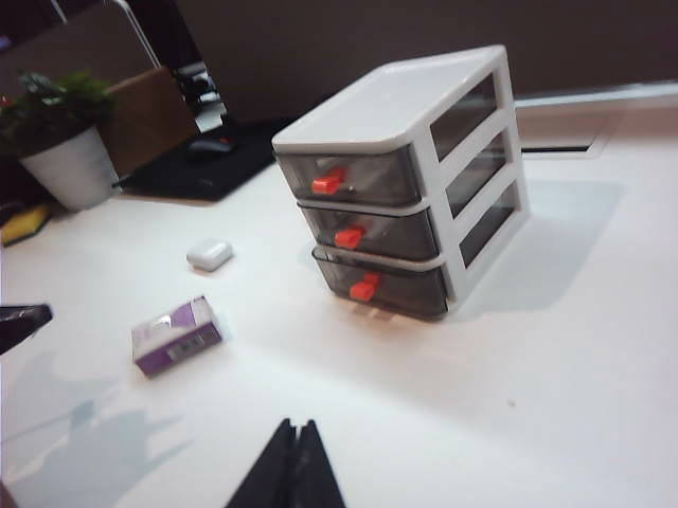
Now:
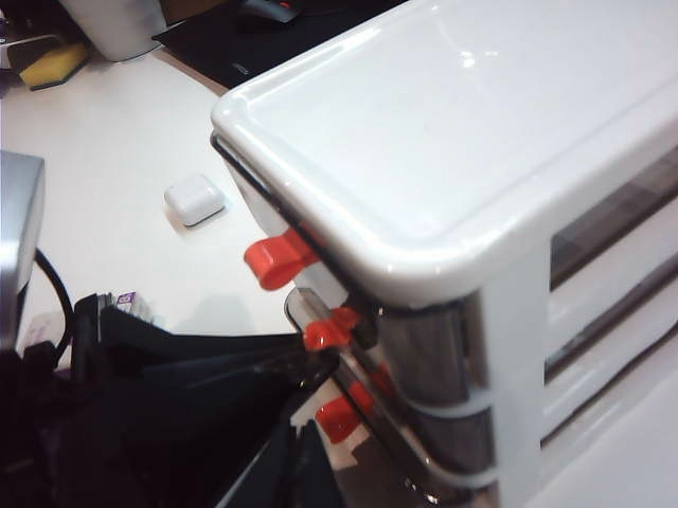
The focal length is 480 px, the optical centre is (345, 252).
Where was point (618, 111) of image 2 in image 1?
[438, 93]
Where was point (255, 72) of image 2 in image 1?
[217, 182]
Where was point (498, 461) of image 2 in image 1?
[442, 248]
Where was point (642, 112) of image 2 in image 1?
[446, 91]
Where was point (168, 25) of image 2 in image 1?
[121, 177]
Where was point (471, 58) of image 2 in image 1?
[381, 98]
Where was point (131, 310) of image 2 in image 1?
[204, 305]
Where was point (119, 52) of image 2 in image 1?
[84, 202]
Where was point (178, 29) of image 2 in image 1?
[134, 175]
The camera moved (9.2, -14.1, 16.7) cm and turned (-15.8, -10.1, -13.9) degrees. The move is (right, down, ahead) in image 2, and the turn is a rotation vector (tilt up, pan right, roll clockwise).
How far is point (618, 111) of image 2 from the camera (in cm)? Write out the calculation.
Match in image 1: (438, 93)
Lens distortion: small
Corrected for the turn = (438, 93) rotated by (15.8, 10.1, 13.9) degrees = (613, -43)
Shift in y = -43 - 111 = -154 px
Pixels from centre = -43 - 252 = -295 px
Depth = (focal length · move down - pixels from centre · move ahead) / shift = (480 · (-14.1) - (-295) · 16.7) / (-154) = (-6768 - (-4926.5)) / (-154) = -1841.5 / (-154) = 12.0 cm
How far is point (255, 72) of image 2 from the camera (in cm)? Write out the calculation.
Match in image 1: (217, 182)
Lens distortion: small
Corrected for the turn = (217, 182) rotated by (15.8, 10.1, 13.9) degrees = (335, 21)
Shift in x = 335 - 255 = 80 px
Pixels from centre = 335 - 345 = -10 px
Depth = (focal length · move right - pixels from centre · move ahead) / shift = (480 · 9.2 - (-10) · 16.7) / 80 = (4416 - (-167)) / 80 = 4583 / 80 = 57.3 cm
